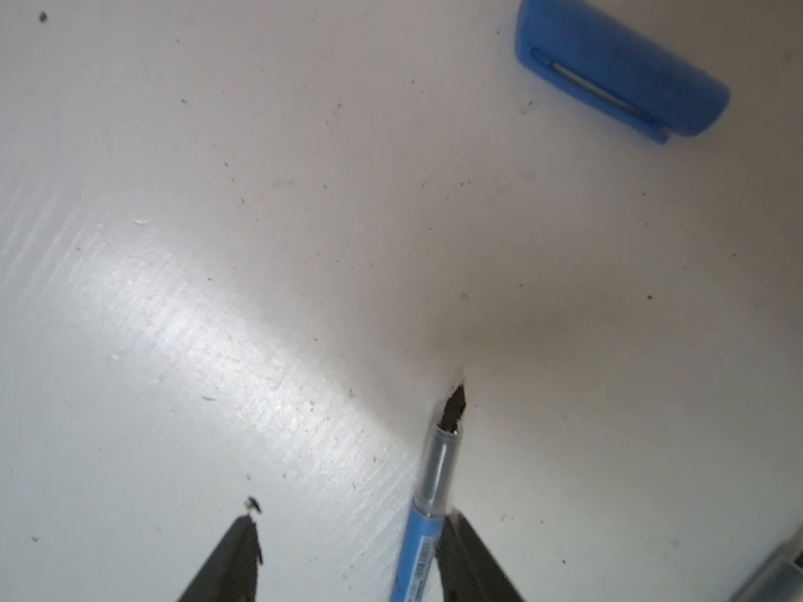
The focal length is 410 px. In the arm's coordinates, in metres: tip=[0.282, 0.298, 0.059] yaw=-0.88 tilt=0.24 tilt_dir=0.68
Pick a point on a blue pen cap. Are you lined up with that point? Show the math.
Blue pen cap: at (599, 60)
Where the gripper would land: (343, 427)
Offset right in the picture ≈ 0.065 m
Offset up in the picture ≈ 0.104 m
Picture right, in the arm's axes = (cos(yaw), sin(yaw)) = (cos(-0.88), sin(-0.88)) = (0.637, -0.771)
Picture up, in the arm's axes = (-sin(yaw), cos(yaw)) = (0.771, 0.637)
Move = offset right * picture right + offset up * picture up = 0.065 * (0.637, -0.771) + 0.104 * (0.771, 0.637) = (0.122, 0.016) m
Target = tip + move = (0.282, 0.298) + (0.122, 0.016) = (0.404, 0.314) m
Distance to move = sqrt(0.122^2 + 0.016^2) = 0.123 m
Lined up (within 0.02 m)? 0.123 >= 0.02, so no
